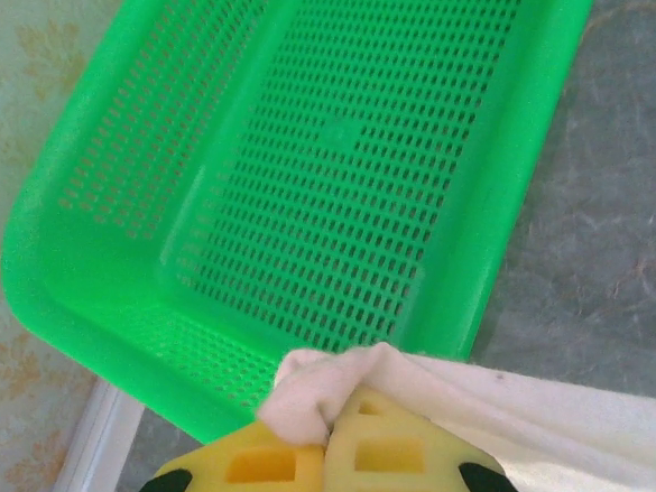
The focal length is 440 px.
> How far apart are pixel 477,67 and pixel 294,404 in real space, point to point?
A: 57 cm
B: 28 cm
B
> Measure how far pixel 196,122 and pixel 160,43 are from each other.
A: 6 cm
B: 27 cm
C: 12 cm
A
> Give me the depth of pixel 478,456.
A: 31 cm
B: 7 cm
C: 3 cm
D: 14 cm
B
